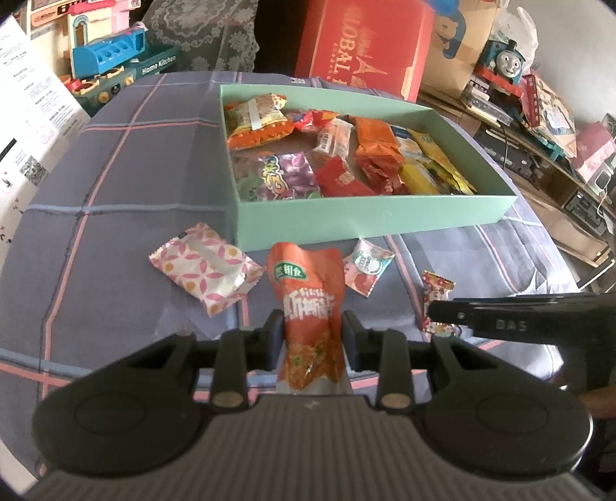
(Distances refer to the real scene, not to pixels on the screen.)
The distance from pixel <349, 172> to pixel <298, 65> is 0.539 meters.
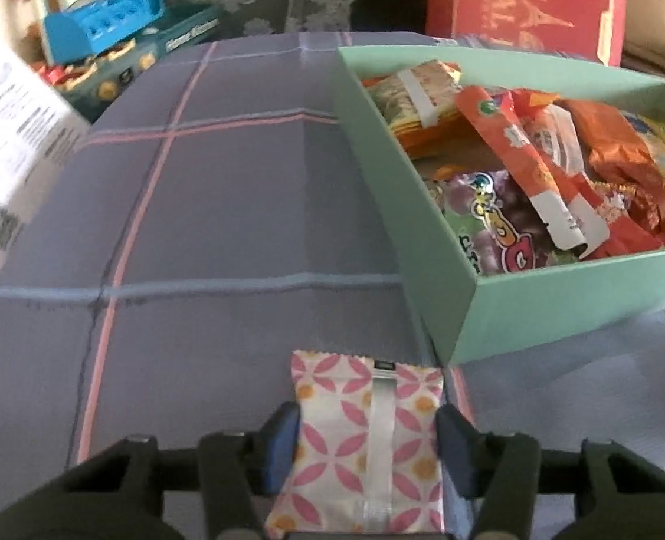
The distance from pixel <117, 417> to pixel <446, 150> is 0.246 meters.
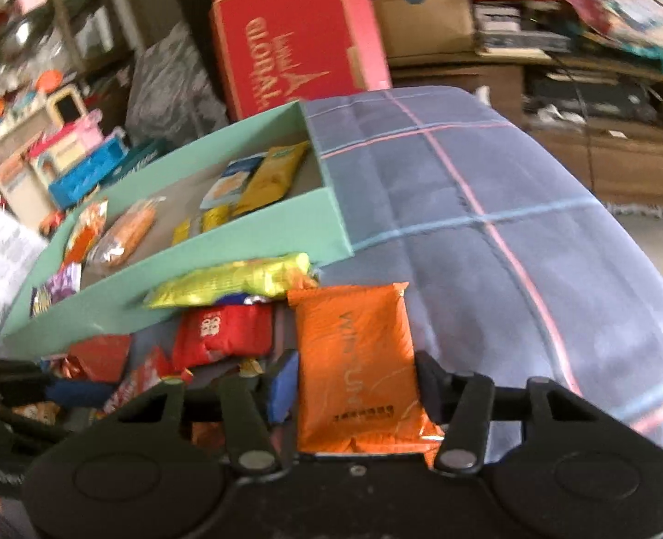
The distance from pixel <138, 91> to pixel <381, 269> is 1.355 meters.
